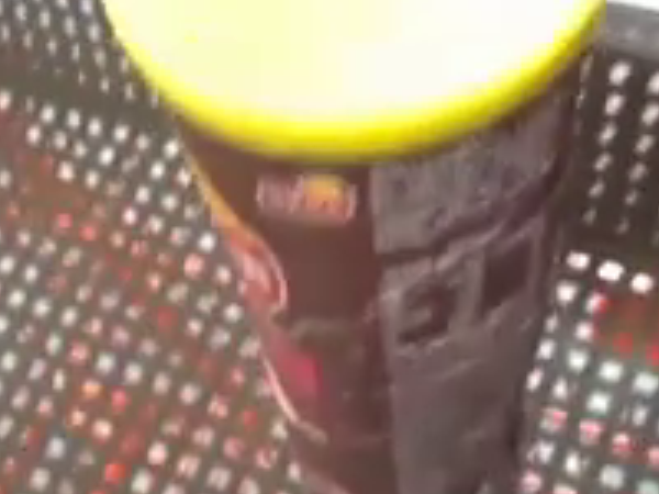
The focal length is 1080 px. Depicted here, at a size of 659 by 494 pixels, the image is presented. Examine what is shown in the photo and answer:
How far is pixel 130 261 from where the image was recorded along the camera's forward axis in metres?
0.396

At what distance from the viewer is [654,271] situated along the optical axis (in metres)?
0.370

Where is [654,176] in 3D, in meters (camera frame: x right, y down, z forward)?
(0.101, -0.021, 0.347)

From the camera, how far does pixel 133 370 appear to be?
38.0 cm

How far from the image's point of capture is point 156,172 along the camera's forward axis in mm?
408

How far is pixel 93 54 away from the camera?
40.0 centimetres

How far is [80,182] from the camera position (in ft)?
1.347

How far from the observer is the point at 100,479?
0.364 metres

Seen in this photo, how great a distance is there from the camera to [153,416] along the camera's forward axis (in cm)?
37.1

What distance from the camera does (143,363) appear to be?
379 millimetres
